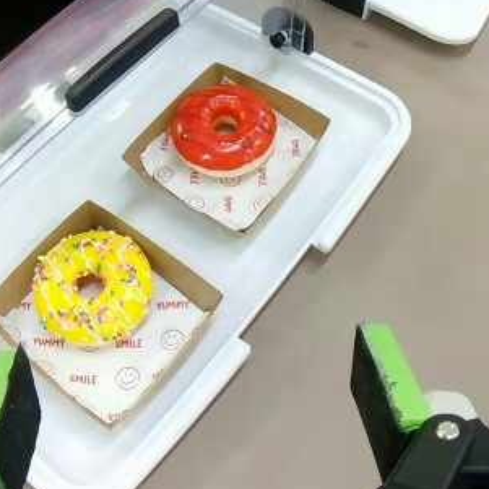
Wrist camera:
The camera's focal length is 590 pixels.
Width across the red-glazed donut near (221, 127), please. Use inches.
Roughly 3.6 inches.
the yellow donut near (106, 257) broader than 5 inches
No.
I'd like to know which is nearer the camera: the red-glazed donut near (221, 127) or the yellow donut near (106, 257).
The yellow donut.
